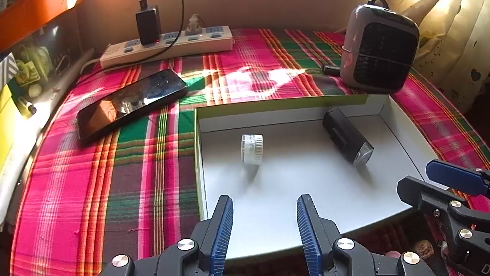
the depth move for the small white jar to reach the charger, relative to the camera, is farther
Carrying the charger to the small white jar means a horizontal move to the right in the frame.
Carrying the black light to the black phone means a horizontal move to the left in the frame.
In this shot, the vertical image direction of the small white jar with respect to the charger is down.
